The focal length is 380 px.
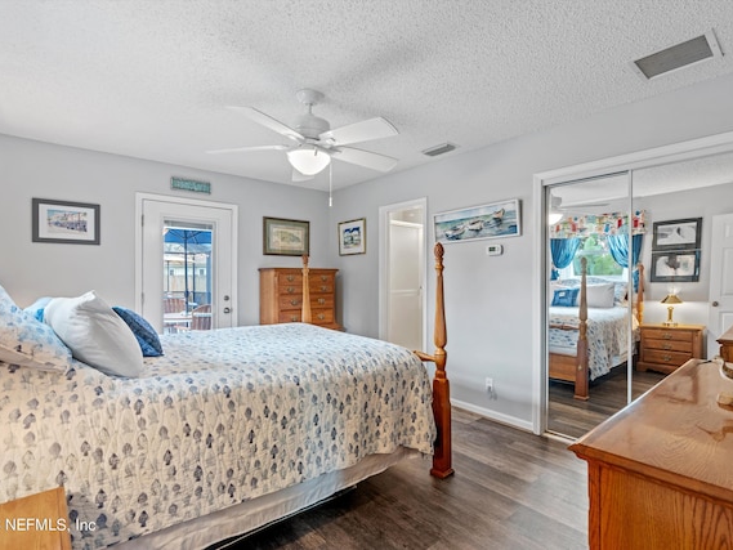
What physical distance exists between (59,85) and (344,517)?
3039 millimetres

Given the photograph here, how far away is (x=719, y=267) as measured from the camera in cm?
233

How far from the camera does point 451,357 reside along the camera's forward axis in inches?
152

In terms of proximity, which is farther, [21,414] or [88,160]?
[88,160]

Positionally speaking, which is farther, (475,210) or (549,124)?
(475,210)

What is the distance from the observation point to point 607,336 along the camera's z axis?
289 centimetres

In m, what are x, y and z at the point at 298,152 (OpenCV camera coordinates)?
(-0.41, -0.74, 2.30)

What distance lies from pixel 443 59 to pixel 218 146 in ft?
7.13

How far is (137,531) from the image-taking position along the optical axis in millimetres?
1382

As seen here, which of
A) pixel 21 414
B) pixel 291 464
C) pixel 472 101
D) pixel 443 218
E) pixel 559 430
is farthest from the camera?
pixel 443 218

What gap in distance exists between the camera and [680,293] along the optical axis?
2474 millimetres

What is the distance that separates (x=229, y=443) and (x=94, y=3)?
6.46 ft

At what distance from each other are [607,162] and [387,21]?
6.37ft

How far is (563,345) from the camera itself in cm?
313

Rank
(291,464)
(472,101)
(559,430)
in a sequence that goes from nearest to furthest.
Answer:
(291,464) → (472,101) → (559,430)

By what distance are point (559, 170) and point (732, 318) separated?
57.4 inches

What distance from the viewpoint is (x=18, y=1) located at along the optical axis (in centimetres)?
163

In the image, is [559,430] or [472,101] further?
[559,430]

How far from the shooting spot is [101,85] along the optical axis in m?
2.33

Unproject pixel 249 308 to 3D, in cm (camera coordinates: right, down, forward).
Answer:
(-137, 39, 445)

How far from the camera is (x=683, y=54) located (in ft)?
6.78

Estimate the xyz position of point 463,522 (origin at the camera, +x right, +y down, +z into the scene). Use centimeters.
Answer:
(51, 130, 202)

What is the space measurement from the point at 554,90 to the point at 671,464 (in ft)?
7.67
